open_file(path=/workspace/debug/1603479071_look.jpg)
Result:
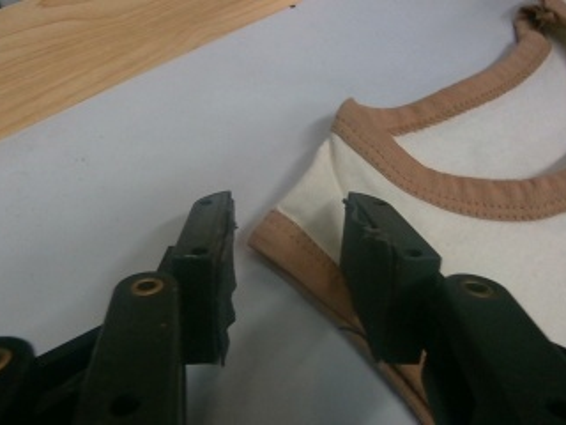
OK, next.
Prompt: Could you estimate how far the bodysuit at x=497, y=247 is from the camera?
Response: About 11.6 cm from the camera.

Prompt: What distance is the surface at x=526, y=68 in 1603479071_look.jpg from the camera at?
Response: 15.2 cm, roughly.

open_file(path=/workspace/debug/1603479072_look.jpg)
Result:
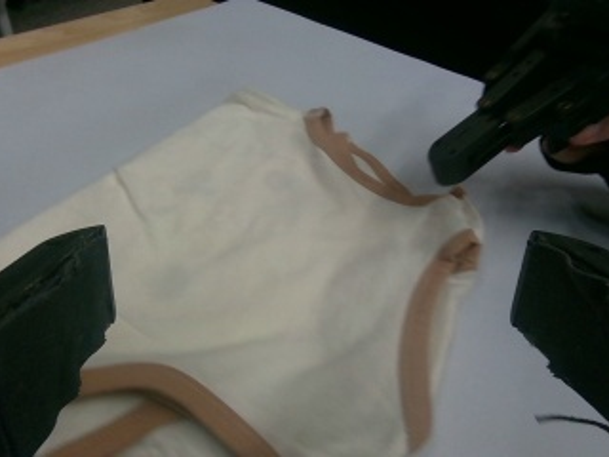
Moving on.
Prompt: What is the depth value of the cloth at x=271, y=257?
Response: I'd say 23.5 cm.

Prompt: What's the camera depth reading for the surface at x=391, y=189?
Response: About 30.4 cm from the camera.

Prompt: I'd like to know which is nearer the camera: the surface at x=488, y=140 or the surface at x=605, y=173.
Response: Closer: the surface at x=488, y=140

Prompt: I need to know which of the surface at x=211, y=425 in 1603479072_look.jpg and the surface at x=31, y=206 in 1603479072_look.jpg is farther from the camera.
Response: The surface at x=31, y=206 in 1603479072_look.jpg is the more distant one.

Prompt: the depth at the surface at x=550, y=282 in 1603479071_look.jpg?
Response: It's about 11.3 cm away.

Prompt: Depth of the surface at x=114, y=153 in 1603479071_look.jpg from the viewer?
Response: The camera is 12.0 cm from the surface at x=114, y=153 in 1603479071_look.jpg.

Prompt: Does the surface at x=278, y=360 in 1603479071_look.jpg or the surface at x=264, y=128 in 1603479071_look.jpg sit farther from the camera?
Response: It would be the surface at x=264, y=128 in 1603479071_look.jpg.

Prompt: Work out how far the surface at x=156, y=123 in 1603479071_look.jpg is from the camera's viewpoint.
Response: About 12.7 cm from the camera.

